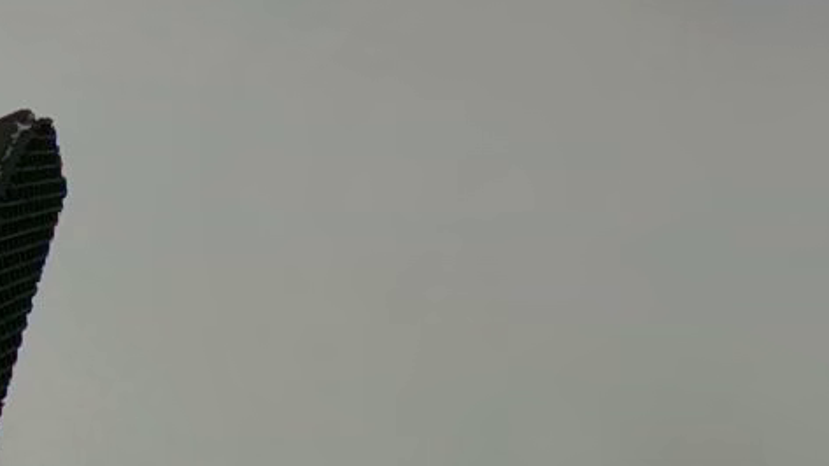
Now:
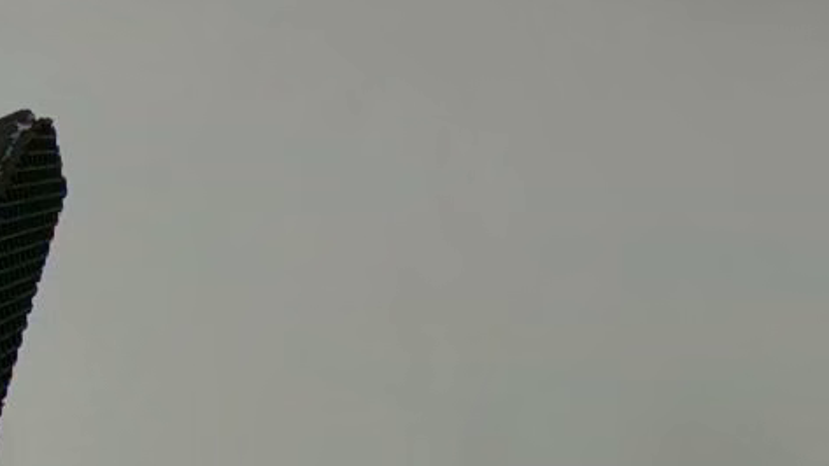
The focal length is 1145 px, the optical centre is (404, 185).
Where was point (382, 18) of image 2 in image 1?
[398, 23]
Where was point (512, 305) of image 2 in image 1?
[521, 313]
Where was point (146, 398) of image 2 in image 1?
[152, 394]
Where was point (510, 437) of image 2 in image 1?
[516, 444]
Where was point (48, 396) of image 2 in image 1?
[54, 389]
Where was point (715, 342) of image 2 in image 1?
[724, 356]
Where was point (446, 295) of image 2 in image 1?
[455, 300]
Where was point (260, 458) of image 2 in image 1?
[265, 457]
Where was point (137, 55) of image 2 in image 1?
[152, 52]
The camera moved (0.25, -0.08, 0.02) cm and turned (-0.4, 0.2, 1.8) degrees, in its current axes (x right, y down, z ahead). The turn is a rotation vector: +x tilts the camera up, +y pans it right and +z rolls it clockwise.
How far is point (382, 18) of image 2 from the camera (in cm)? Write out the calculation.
Match in image 1: (398, 23)
Lens distortion: small
Without the rotation = (398, 23) rotated by (0.4, -0.2, -1.8) degrees = (389, 15)
Disparity in x = 389 - 382 = 7 px, too small to triangulate
Depth by eye ≈ 42.3 cm
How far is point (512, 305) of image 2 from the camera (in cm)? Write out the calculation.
Match in image 1: (521, 313)
Lens distortion: small
Without the rotation = (521, 313) rotated by (0.4, -0.2, -1.8) degrees = (521, 301)
Disparity in x = 521 - 512 = 9 px, too small to triangulate
Depth by eye ≈ 30.3 cm
